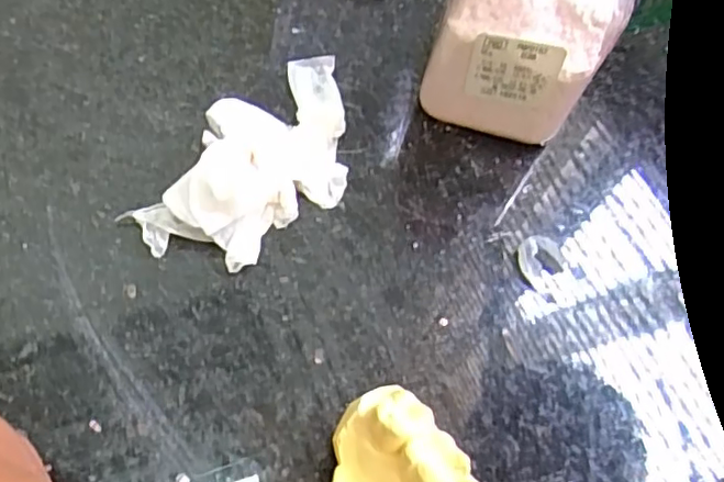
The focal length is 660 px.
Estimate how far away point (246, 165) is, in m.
0.17
